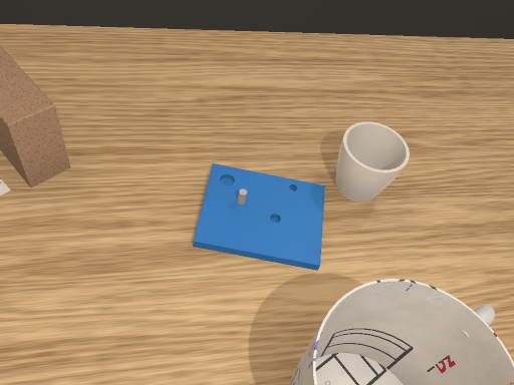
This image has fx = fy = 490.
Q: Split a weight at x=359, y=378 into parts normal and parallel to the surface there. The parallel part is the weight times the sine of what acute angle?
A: 0°
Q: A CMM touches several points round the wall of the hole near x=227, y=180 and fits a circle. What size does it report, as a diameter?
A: 1.2 cm
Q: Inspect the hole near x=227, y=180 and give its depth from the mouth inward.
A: 0.4 cm
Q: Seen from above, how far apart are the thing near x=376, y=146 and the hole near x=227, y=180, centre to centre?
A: 11.3 cm
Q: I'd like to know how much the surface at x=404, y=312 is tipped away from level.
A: 88°
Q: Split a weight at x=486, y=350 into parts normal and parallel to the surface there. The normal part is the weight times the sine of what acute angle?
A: 1°
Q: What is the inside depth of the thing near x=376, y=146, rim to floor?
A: 4.7 cm
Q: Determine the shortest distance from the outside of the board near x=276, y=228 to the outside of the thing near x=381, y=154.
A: 1.2 cm
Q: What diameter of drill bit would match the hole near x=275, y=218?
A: 0.8 cm
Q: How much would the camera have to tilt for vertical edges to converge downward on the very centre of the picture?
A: 38°
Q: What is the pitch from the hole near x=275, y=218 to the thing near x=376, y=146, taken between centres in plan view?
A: 8.7 cm
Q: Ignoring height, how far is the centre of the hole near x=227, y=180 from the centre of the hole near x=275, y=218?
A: 5.1 cm
